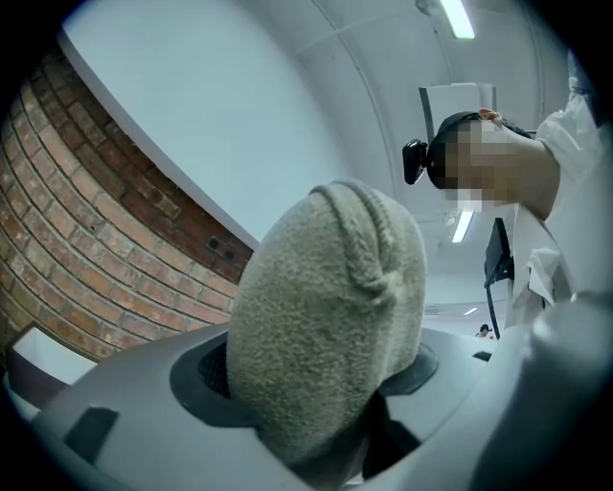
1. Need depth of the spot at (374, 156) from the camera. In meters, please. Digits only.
1.290
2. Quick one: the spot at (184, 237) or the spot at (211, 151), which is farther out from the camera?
spot at (184, 237)
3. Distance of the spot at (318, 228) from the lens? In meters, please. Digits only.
0.064
